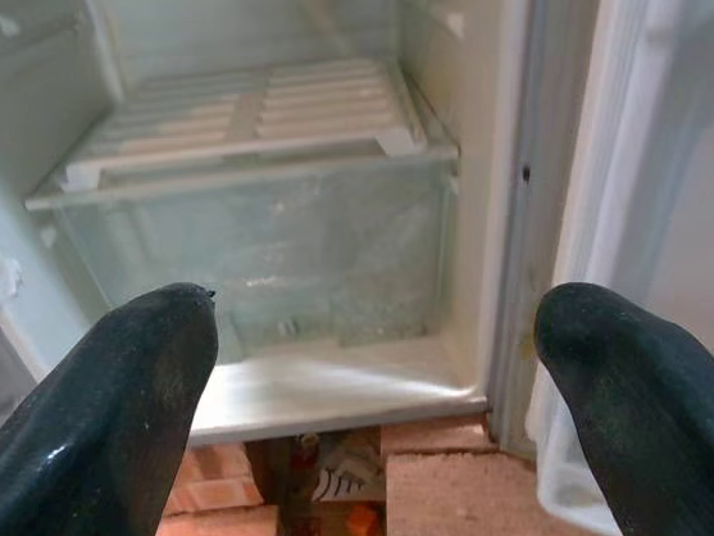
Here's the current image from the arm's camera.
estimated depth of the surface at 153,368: 0.070 m
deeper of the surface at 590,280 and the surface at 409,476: The surface at 409,476
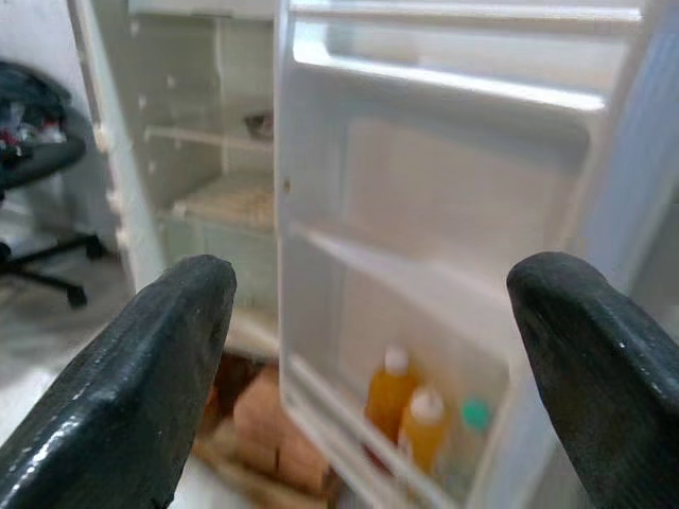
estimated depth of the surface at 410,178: 0.460 m
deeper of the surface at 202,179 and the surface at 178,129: The surface at 202,179
